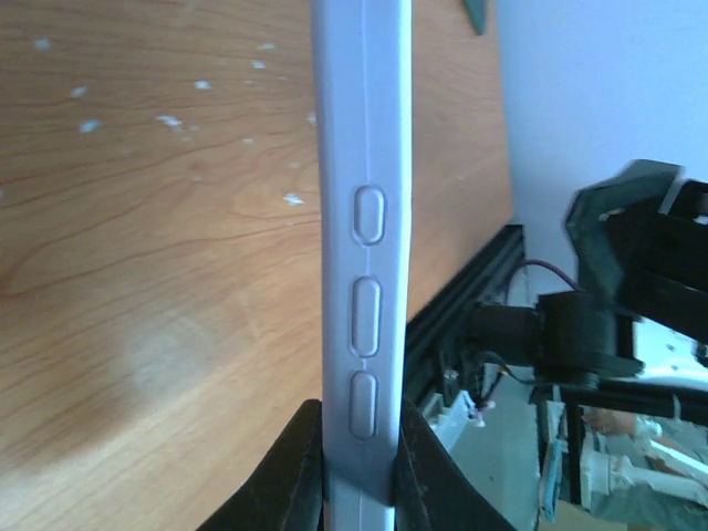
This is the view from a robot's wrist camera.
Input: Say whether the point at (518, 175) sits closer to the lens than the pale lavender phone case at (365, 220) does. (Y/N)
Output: N.
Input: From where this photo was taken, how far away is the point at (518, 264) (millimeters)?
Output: About 680 millimeters.
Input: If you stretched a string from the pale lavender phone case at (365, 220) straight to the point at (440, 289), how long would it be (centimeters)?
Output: About 38.0 centimeters.
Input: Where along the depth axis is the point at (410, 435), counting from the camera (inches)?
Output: About 2.6 inches.
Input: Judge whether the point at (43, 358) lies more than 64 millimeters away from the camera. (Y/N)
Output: Y.
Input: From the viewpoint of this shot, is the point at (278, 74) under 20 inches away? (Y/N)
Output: Y.
